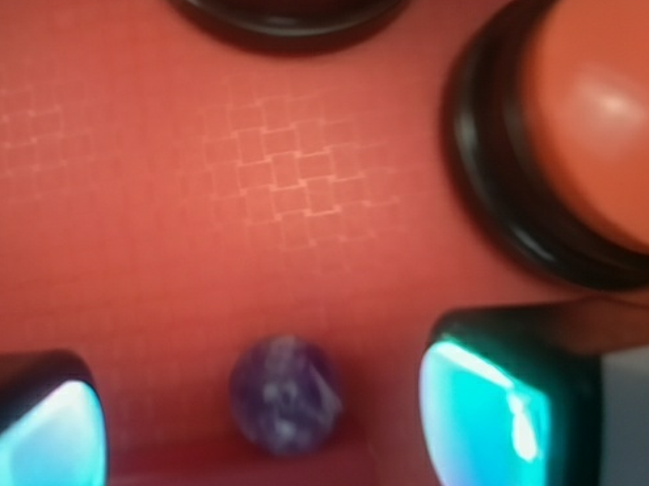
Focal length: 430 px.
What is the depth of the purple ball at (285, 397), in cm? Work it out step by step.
Physical size ~ 2.4 cm
Edges: (278, 337), (292, 453)
Size in the image = sqrt((292 - 278)**2 + (453 - 337)**2) = 117 px
Distance = focal length * physical size / size in the image = 430 * 2.4 / 117 = 8.8 cm
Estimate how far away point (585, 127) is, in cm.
9.2
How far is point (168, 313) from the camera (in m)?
0.12
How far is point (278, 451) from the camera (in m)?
0.09
